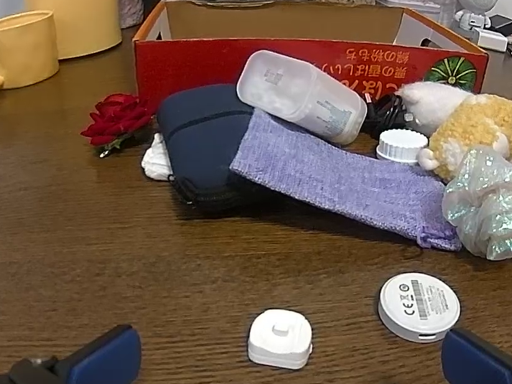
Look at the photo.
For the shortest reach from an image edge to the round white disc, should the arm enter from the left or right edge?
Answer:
right
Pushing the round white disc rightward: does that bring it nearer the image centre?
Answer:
no
